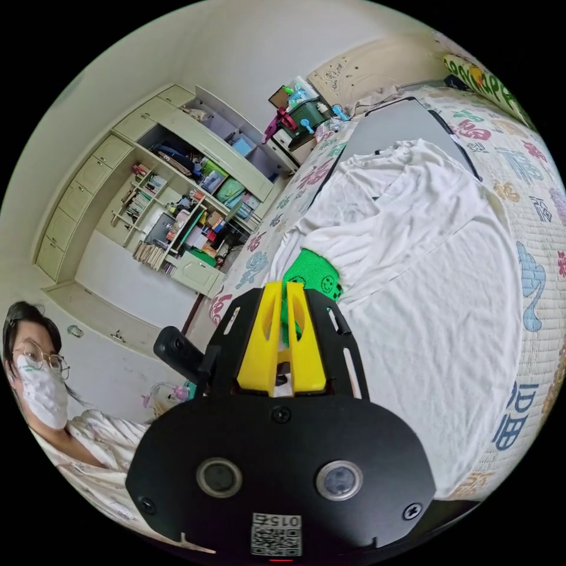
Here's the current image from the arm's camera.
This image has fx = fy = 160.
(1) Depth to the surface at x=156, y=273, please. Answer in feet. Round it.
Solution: 9 feet
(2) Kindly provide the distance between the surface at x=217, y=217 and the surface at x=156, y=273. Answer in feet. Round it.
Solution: 5 feet
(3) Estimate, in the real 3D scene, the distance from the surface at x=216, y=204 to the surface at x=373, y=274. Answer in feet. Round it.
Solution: 10 feet
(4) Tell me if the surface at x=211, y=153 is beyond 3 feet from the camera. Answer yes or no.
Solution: Yes
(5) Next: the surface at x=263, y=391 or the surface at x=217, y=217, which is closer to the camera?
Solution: The surface at x=263, y=391
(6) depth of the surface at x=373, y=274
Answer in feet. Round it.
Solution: 1 foot
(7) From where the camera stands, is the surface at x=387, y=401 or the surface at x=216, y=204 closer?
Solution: The surface at x=387, y=401
